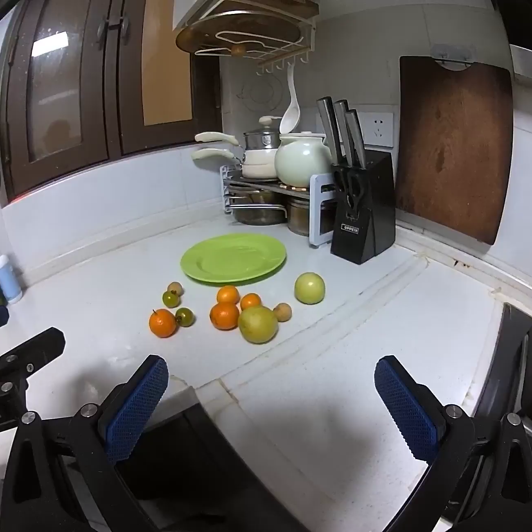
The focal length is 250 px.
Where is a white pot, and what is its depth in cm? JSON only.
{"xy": [303, 156], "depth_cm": 49.5}
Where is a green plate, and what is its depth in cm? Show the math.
Location: (234, 257)
Edges: (181, 268), (284, 247)
Apparent span = sqrt((284 - 181)^2 + (268 - 247)^2) = 105 px
Actual span: about 21.9 cm
Distance from the camera = focal length * actual span / apparent span = 250 * 21.9 / 105 = 52.1 cm
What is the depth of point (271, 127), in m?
0.635
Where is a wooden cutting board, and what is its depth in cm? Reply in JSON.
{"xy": [455, 117], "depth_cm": 32.5}
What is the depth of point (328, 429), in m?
0.219
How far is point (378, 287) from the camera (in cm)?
42.9
